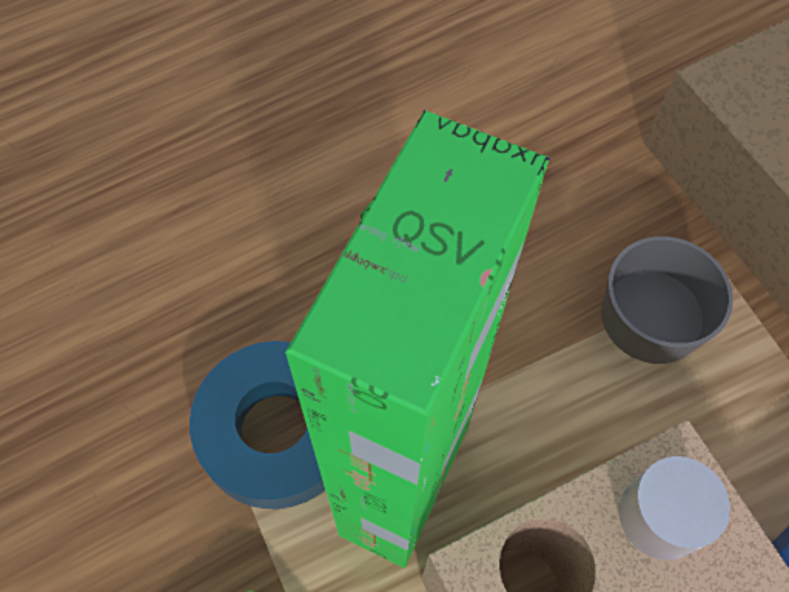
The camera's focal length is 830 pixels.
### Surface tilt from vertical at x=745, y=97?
90°.

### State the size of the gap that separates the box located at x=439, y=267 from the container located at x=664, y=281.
0.079 m.

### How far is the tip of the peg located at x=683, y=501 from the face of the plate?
0.025 m.

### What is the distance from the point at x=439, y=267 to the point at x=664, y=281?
0.262 m.

